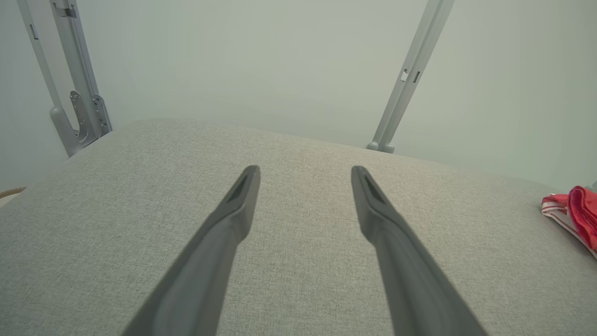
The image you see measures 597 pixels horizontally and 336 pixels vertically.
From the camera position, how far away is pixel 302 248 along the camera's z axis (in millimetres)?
253

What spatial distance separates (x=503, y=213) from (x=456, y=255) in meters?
0.17

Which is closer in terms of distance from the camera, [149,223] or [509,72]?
[149,223]

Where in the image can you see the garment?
[575,212]

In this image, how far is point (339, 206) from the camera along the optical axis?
31.5 cm

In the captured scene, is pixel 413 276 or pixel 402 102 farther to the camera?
pixel 402 102

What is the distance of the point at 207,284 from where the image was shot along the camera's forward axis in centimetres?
6.3

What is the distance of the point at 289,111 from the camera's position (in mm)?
669

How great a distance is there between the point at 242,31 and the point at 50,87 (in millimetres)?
508

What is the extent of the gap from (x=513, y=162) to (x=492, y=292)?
73.8 centimetres

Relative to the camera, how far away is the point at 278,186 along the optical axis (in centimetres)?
32.6

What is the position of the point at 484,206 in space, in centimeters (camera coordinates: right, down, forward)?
(31.6, 7.4, 37.9)

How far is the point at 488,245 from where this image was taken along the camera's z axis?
304mm

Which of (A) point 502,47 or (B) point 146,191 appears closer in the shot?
(B) point 146,191

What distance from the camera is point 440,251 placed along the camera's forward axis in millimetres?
282

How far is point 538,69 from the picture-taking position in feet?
1.92

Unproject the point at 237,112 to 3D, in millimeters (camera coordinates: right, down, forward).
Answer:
(-181, -150, 675)

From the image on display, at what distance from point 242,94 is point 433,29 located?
514 mm
